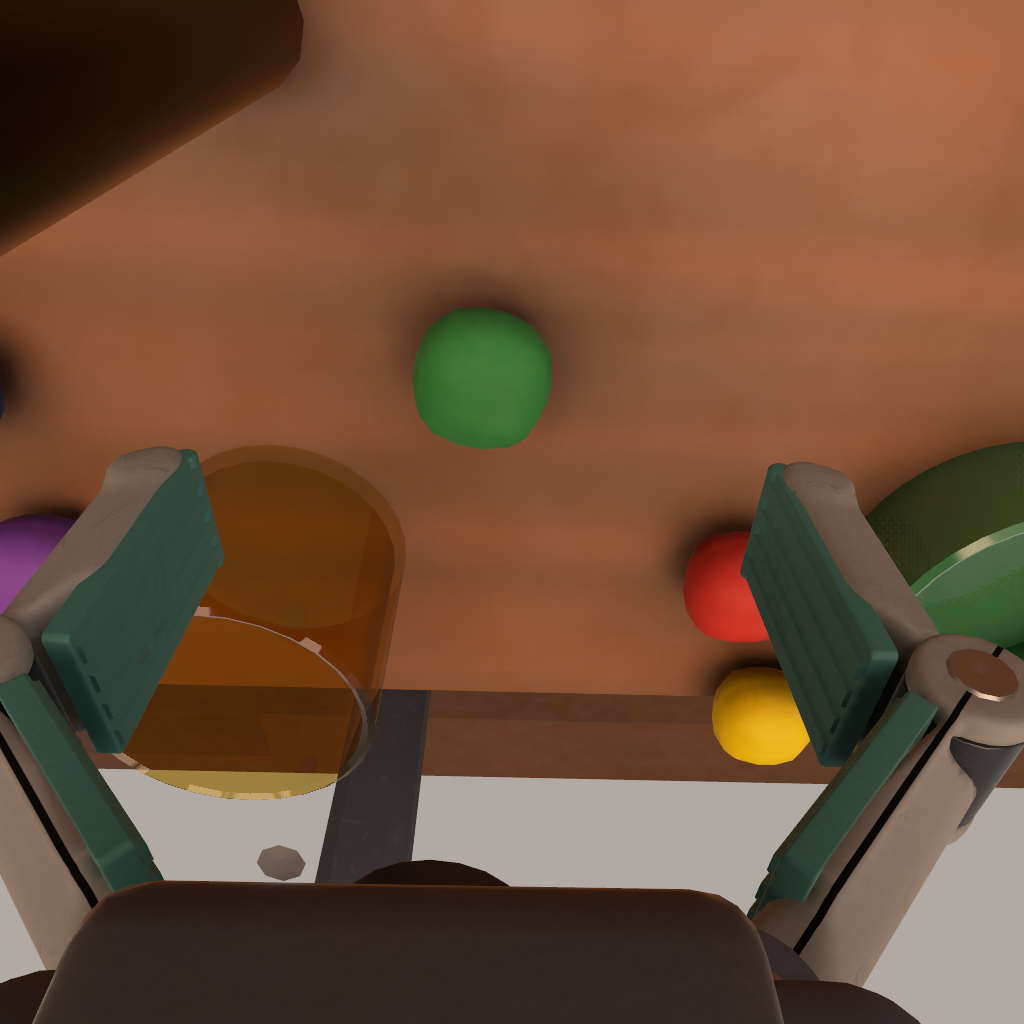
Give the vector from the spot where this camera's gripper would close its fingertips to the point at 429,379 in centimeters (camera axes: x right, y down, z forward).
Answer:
(-1.4, -3.0, 4.0)

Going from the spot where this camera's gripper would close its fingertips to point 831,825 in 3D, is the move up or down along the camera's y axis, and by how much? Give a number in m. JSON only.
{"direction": "down", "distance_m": 0.032}

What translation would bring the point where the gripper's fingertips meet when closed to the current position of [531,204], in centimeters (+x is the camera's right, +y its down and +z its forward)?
(1.0, -7.2, 4.1)

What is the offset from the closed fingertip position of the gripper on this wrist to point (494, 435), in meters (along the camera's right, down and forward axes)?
(0.001, -0.018, 0.046)

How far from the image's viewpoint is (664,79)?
6.37 inches

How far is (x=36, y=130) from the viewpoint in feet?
0.228

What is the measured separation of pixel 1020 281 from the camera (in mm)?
188

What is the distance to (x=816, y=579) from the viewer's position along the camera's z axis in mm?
109

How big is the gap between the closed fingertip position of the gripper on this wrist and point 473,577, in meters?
0.114

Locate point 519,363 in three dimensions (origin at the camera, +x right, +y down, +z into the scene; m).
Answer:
(0.002, -0.034, 0.174)

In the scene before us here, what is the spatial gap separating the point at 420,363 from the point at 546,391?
31 mm

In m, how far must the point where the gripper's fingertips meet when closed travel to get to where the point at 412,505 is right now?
0.097

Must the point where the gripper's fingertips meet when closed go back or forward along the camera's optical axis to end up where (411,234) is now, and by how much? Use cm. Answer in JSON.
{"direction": "forward", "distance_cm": 4.5}

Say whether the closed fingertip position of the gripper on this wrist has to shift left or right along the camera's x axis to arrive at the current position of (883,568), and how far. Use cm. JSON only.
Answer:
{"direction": "right", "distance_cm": 5.8}

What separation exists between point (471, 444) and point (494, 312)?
3.2 centimetres

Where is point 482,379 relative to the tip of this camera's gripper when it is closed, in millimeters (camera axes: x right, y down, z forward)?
(-2, -30, 36)

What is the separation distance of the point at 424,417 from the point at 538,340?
0.033 meters

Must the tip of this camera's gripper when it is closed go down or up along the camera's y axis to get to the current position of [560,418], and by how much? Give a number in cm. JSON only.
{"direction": "up", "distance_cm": 2.6}

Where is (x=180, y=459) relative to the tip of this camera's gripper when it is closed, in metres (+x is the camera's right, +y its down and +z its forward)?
(-0.050, -0.008, -0.011)

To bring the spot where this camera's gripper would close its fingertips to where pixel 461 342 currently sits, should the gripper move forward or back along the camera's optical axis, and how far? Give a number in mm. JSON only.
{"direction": "forward", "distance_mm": 36}
